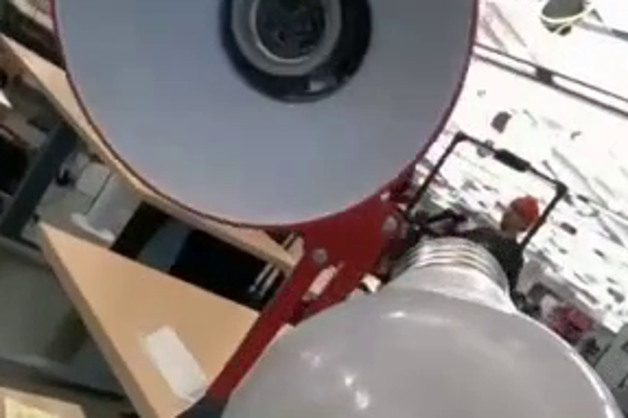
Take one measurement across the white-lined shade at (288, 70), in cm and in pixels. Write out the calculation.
Real size ≈ 11.4 cm
Edges: (68, 70), (464, 70)
Apparent size = 464 − 68 = 396 px
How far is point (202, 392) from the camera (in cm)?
104.1
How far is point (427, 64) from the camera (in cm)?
21.1
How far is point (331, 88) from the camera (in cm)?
24.5
